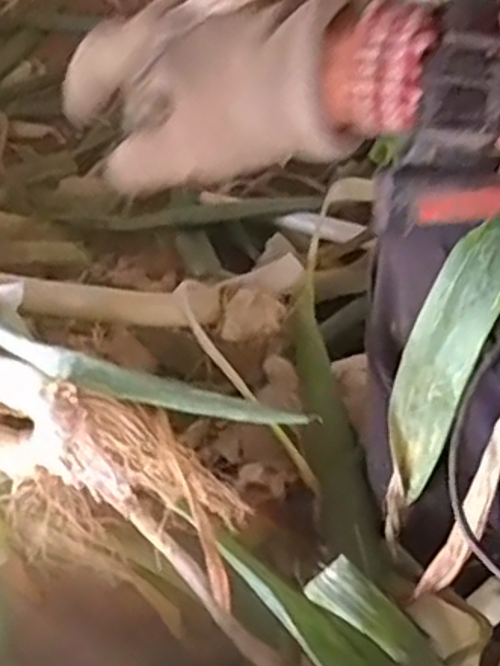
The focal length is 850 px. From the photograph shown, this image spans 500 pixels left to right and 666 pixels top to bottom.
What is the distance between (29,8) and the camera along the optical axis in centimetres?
132.7

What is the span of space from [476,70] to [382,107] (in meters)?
0.04

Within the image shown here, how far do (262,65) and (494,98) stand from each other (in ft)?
0.32

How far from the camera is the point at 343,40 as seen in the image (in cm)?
35.8

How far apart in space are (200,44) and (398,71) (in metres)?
0.09

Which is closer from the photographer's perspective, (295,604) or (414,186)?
(414,186)

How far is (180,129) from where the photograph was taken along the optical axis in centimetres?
39.7

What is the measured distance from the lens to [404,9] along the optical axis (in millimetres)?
357

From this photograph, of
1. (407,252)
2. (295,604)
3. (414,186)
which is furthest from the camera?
(295,604)

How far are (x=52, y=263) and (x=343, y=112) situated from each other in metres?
0.57

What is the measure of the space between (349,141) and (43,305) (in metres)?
0.37

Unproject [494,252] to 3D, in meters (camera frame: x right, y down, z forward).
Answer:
(0.127, -0.041, 0.436)

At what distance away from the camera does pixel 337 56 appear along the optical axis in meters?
0.36

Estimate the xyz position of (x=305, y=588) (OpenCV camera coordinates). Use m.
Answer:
(0.035, 0.160, 0.521)

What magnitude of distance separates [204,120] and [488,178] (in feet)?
0.42

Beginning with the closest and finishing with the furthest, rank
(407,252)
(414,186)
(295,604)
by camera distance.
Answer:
(414,186) < (407,252) < (295,604)

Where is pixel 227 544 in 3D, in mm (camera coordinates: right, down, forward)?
(-14, 134, 533)

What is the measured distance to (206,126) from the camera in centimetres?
38.9

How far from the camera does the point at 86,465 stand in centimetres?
45.3

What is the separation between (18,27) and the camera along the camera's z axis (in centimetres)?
132.6

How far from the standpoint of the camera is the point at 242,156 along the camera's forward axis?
0.39 metres

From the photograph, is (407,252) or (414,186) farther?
(407,252)
